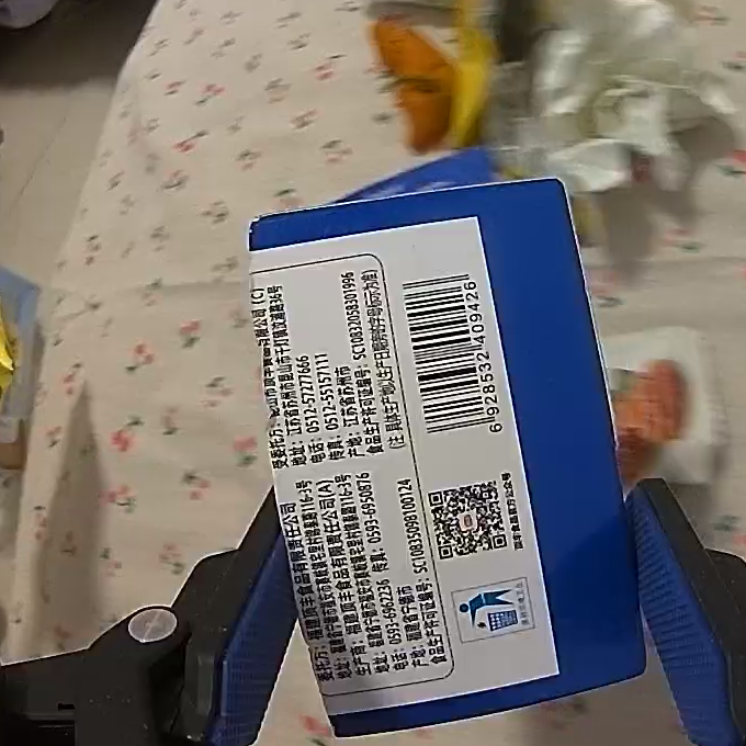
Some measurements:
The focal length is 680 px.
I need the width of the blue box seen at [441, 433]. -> 54 mm.
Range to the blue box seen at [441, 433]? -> 104 mm.
